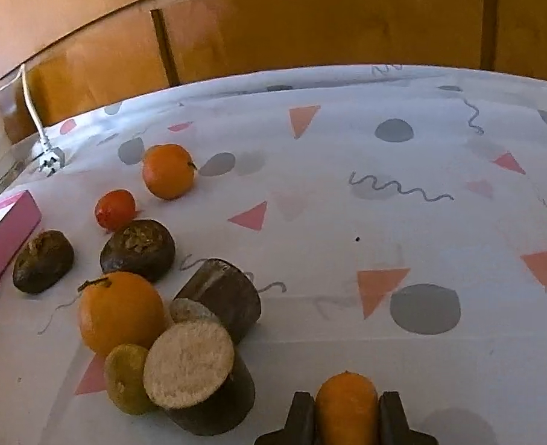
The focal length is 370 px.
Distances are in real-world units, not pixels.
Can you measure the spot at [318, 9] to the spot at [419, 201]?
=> 0.293 meters.
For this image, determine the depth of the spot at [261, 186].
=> 0.251 meters.
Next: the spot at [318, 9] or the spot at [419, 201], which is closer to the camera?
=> The spot at [419, 201].
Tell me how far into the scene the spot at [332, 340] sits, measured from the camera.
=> 0.139 meters.
